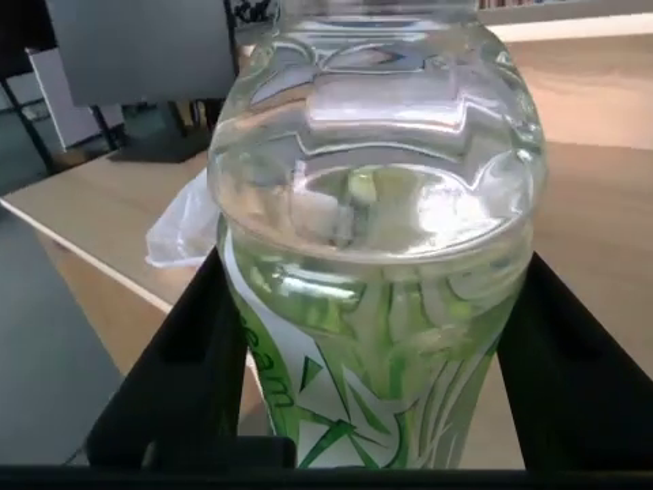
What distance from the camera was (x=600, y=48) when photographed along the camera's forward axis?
52.7cm

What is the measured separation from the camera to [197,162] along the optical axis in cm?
86.6

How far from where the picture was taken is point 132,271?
55.2cm

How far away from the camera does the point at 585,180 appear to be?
20.21 inches

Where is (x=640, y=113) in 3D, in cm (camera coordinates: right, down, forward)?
(38.4, -16.1, 53.5)

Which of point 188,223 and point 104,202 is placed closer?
point 188,223

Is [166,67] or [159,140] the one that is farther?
[159,140]

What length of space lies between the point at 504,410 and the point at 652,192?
326 millimetres

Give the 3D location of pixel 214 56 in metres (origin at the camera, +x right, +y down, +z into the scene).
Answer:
(-0.204, -0.343, 0.813)

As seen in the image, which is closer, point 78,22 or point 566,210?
point 566,210

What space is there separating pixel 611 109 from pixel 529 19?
16.9cm

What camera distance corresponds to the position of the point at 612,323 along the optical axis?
1.098ft

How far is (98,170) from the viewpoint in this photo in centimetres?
98.3

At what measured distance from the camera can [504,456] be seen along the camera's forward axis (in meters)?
0.268

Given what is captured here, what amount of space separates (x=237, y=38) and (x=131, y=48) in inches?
11.67

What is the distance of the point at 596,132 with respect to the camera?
0.579m

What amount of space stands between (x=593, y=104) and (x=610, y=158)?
7.9cm
